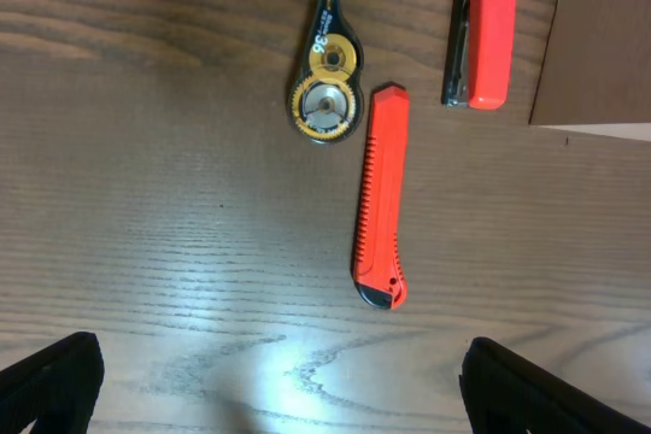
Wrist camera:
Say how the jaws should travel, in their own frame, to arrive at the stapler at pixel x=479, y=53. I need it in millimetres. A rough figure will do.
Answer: In the end effector's own frame, reaching the stapler at pixel x=479, y=53 takes a move of 112 mm right, 59 mm up and 166 mm forward.
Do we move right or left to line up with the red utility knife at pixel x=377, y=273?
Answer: Relative to the end effector, the red utility knife at pixel x=377, y=273 falls on the right.
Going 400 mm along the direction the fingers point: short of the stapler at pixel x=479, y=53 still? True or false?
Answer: False.
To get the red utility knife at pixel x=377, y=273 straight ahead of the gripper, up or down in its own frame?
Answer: In the tool frame, pointing straight at the red utility knife at pixel x=377, y=273 requires the gripper to move down.
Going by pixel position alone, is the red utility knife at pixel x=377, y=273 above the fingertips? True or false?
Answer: True.
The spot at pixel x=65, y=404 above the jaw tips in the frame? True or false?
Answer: False.
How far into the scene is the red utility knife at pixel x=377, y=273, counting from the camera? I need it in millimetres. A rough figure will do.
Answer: The red utility knife at pixel x=377, y=273 sits 265 mm from the camera.
